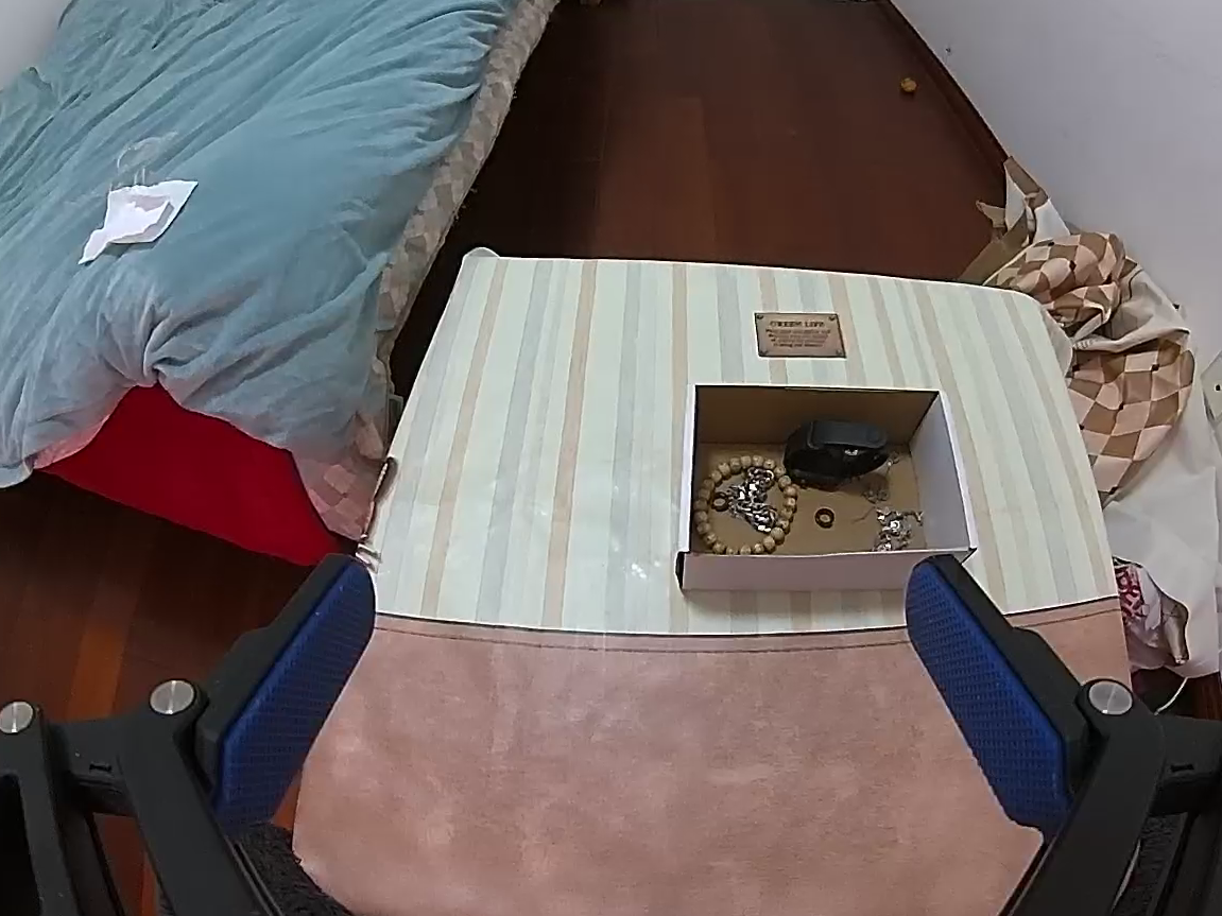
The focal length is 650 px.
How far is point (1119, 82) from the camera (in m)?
0.852
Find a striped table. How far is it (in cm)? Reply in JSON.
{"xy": [546, 413], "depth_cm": 50.3}
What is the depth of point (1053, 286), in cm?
80.4
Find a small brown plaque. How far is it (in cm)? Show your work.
Location: (798, 333)
Opposite edges: (756, 335), (841, 335)
Apparent size = 841 - 756 = 85 px
True size ~ 7.5 cm
Depth = focal length * true size / apparent size = 650 * 7.5 / 85 = 57.4 cm
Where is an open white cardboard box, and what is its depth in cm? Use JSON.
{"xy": [819, 570], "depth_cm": 37.0}
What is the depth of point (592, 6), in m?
2.116
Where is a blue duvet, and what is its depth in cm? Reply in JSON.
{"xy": [208, 159], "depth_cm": 48.2}
